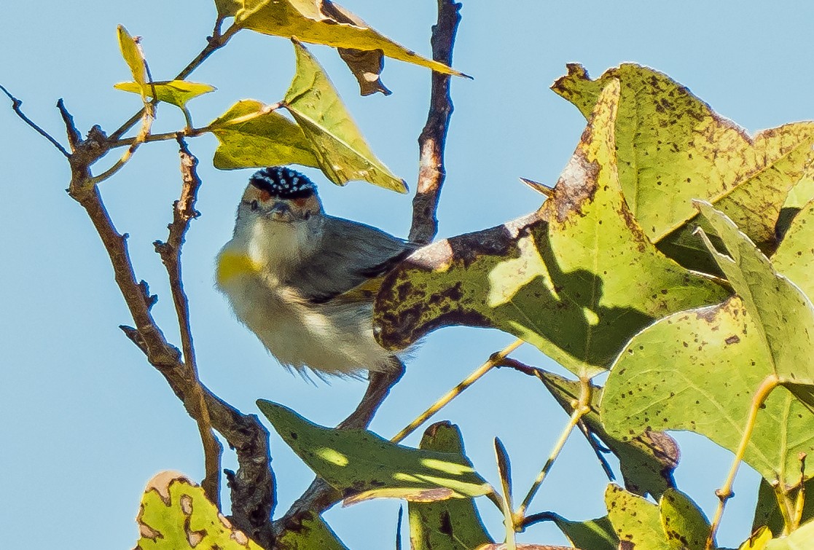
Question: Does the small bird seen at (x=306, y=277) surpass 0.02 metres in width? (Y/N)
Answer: Y

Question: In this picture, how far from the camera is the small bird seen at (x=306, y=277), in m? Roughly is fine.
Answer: 0.34 metres

